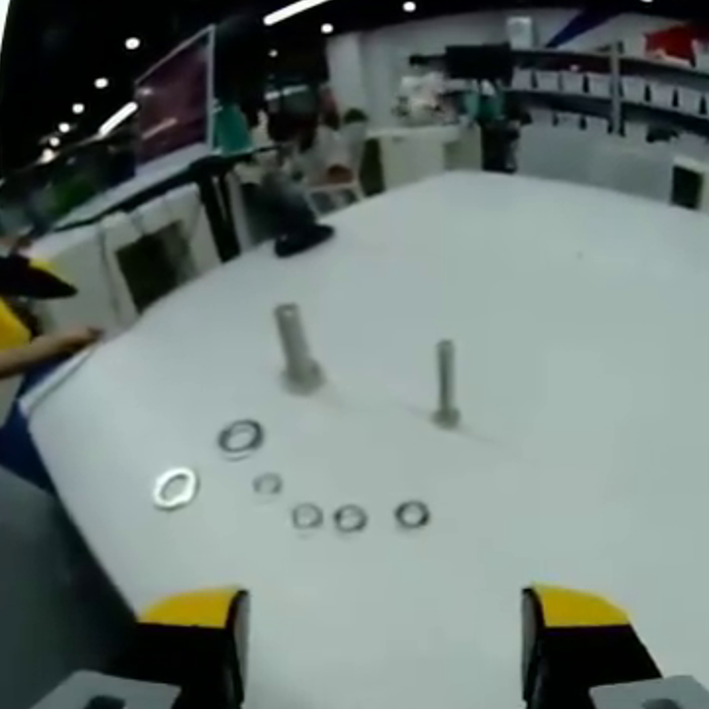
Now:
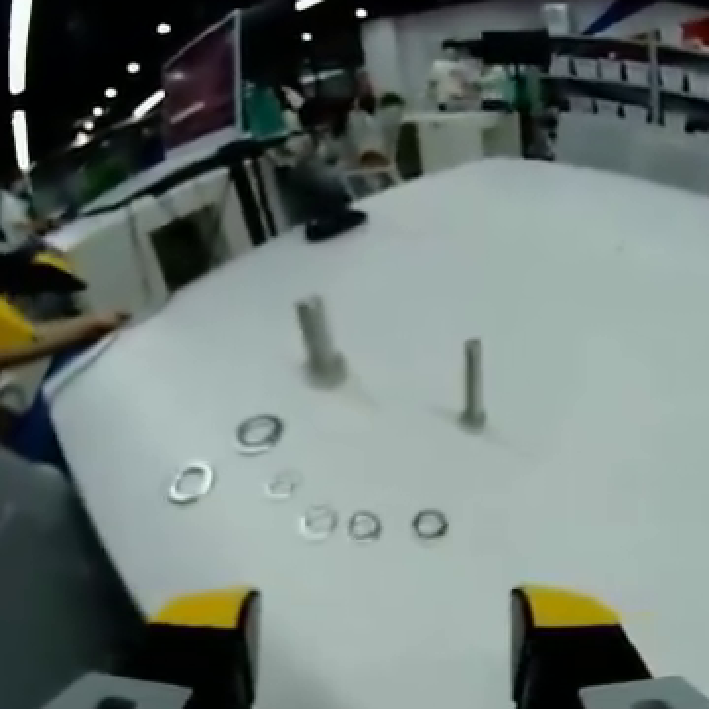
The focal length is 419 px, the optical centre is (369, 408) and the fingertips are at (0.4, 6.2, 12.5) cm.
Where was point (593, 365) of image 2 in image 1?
[560, 363]
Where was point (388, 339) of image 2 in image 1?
[362, 346]
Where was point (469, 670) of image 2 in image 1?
[458, 663]
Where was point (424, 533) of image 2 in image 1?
[407, 524]
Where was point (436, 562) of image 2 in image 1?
[420, 552]
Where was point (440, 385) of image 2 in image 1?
[414, 385]
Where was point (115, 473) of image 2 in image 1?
[98, 482]
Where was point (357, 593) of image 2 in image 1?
[346, 584]
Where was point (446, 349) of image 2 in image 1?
[419, 351]
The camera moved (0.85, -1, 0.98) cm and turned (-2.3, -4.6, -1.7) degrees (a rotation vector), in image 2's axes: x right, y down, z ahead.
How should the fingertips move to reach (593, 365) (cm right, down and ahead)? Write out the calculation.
In image 1: (560, 363)
Lens distortion: too large to triangulate
Depth by eye ≈ 28.2 cm
Right of the camera ≈ 16.9 cm
Down from the camera ≈ -3.2 cm
Offset = (right, down, depth) − fingertips = (16.9, -3.2, 28.2) − (0.4, 6.2, 12.5) = (16.5, -9.4, 15.7) cm
Between the fingers? no
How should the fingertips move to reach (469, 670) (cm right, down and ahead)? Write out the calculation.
In image 1: (458, 663)
Lens distortion: too large to triangulate
Depth by eye ≈ 15.1 cm
Right of the camera ≈ 4.3 cm
Down from the camera ≈ 11.3 cm
Offset = (right, down, depth) − fingertips = (4.3, 11.3, 15.1) − (0.4, 6.2, 12.5) = (3.9, 5.1, 2.6) cm
Between the fingers? no
